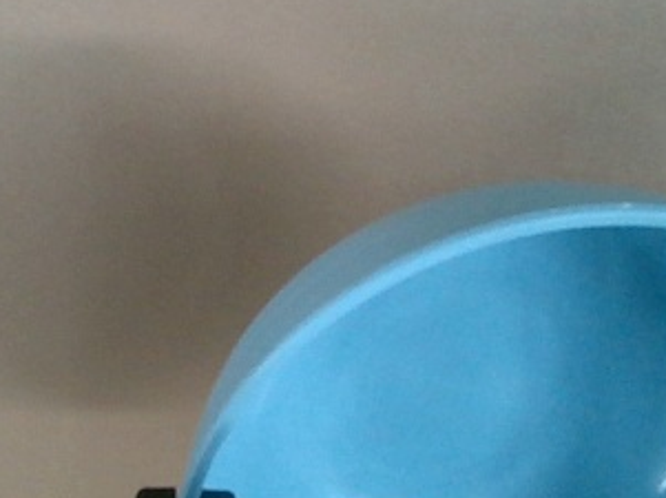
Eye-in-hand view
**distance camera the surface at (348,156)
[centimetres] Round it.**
29 centimetres

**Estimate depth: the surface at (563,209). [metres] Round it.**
0.13 metres

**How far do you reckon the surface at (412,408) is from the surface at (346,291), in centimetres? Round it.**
7 centimetres

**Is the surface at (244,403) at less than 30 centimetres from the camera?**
Yes

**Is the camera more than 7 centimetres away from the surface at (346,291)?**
Yes

